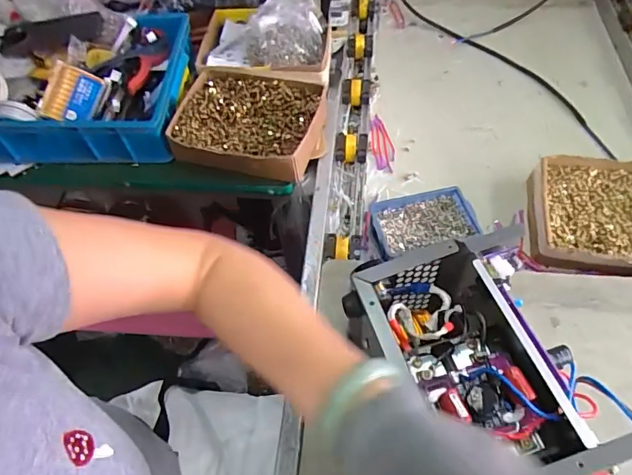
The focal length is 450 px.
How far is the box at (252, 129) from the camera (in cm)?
72.2
